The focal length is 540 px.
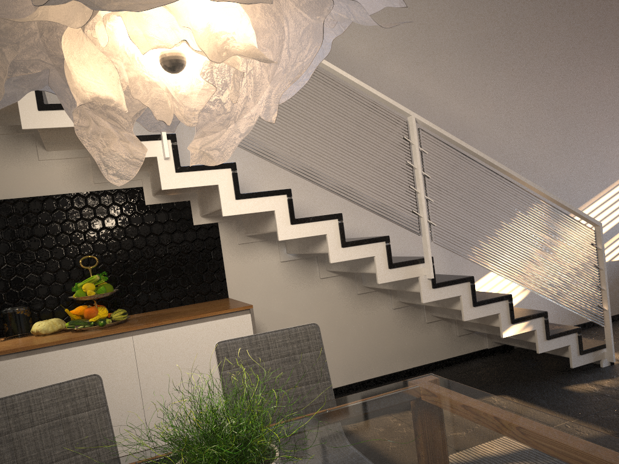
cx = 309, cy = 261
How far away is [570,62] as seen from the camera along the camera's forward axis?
196 inches

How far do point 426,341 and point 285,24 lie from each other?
11.9 ft

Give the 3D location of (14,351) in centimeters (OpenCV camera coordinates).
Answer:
(-151, 46, 273)

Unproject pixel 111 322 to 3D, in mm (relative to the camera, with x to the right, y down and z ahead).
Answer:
(-1150, 354, 3109)

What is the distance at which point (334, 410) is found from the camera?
1.71m

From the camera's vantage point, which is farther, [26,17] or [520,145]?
[520,145]

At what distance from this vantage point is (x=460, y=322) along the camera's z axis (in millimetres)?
4506

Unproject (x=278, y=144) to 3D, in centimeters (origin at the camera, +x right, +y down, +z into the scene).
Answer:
(-17, -64, 291)

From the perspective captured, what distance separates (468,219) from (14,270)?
2.82 m

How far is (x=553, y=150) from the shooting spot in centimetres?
491

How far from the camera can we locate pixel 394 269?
10.7 ft

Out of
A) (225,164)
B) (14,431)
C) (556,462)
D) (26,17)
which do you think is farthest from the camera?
(225,164)

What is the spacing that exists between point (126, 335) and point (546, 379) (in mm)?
2873

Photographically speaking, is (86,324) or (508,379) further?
(508,379)

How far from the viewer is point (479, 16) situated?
458 cm

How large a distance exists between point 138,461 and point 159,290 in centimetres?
217

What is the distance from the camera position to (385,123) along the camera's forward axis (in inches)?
124

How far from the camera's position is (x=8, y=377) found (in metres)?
2.72

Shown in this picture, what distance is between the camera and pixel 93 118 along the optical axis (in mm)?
1232

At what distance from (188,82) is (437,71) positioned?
3.65 meters

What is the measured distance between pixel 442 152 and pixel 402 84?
1239 mm

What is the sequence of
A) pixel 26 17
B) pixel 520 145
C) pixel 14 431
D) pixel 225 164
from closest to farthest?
pixel 26 17, pixel 14 431, pixel 225 164, pixel 520 145

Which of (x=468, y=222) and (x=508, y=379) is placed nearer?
(x=468, y=222)
